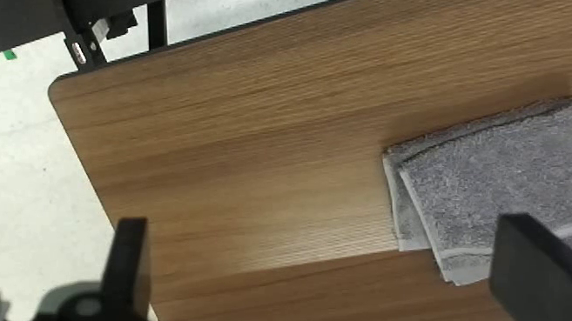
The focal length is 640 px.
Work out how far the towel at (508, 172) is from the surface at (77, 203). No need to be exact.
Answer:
1325 millimeters.
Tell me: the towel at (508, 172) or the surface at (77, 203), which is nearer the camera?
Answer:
The towel at (508, 172).
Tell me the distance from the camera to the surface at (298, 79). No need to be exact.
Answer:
619 millimeters.
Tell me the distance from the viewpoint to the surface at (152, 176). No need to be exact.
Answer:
690 millimeters.
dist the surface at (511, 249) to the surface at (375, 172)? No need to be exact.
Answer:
516 millimeters.
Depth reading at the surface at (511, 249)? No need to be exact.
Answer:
159 millimeters.
